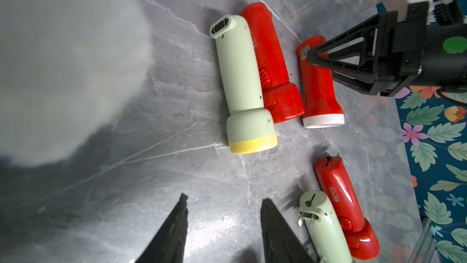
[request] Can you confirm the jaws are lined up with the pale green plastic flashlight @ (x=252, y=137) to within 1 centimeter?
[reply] no
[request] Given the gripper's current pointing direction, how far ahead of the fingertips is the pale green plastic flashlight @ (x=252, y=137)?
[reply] ~57 millimeters
